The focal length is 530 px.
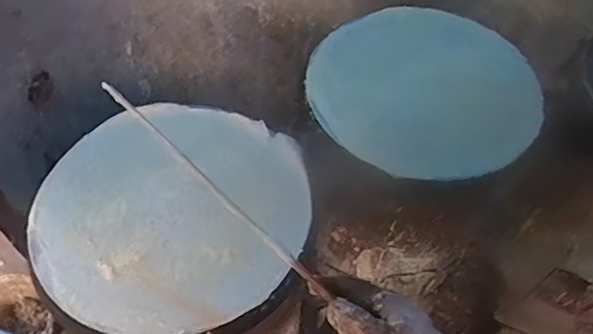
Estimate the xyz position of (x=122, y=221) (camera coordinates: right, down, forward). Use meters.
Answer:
(-0.232, 0.072, 0.703)

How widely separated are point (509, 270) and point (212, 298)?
73.8 centimetres

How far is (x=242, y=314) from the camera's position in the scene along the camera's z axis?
0.64 metres

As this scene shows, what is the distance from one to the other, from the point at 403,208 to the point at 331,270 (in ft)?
1.02

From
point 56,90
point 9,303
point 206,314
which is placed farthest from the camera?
point 56,90

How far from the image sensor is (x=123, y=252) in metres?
0.68

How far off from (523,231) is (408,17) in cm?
47.2

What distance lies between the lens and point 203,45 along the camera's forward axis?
1.40 metres

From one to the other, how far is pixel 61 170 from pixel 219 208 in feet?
0.79

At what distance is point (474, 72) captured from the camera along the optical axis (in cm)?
82.1

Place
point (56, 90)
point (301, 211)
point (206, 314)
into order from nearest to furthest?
point (206, 314)
point (301, 211)
point (56, 90)

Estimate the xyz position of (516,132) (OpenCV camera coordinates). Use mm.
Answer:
(348, -55, 852)

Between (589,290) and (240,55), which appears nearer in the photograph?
(589,290)

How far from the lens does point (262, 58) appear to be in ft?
4.82

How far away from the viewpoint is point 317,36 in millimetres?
1366

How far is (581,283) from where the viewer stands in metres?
1.01

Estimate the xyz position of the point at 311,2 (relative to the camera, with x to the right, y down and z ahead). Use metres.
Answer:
(0.035, -0.395, 1.295)

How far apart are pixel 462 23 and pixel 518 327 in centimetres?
71.2

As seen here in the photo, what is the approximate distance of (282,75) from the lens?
151.2 cm

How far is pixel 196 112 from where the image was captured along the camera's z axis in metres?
0.82

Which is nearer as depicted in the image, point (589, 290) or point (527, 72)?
point (527, 72)

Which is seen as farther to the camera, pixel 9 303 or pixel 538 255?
pixel 9 303

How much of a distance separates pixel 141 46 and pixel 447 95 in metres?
0.84
